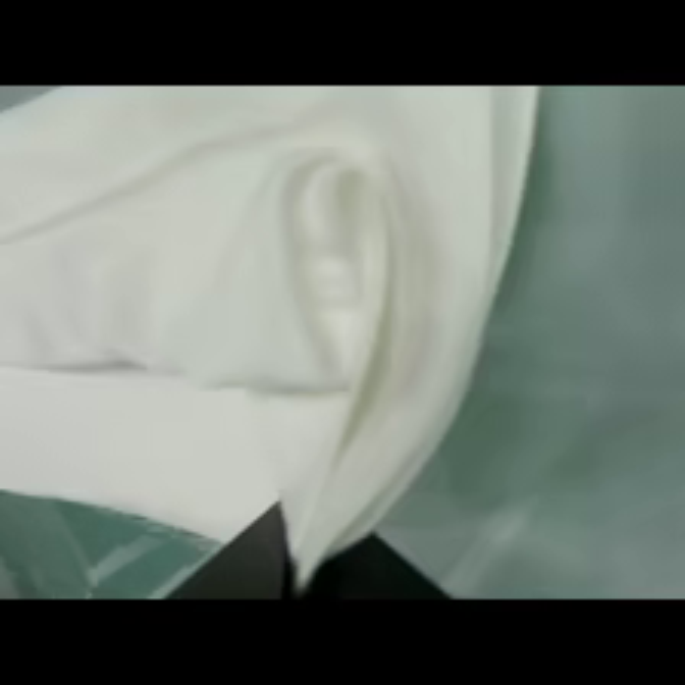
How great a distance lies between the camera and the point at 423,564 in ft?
0.729

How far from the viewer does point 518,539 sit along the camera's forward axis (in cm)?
19.0

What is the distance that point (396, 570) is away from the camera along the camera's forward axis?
0.472ft

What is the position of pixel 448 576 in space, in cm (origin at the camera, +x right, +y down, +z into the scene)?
(4.7, 6.1, 21.8)

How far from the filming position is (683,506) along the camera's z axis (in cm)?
15.2

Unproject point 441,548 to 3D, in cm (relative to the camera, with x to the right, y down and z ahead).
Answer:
(4.4, 5.1, 21.2)

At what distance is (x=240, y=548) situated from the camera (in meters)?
0.156

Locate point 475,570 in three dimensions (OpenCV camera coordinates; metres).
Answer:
(0.053, 0.057, 0.209)

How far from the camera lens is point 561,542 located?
0.595ft

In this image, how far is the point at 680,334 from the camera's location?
13.1 centimetres

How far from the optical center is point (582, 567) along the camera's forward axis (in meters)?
0.182

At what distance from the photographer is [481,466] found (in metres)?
0.181
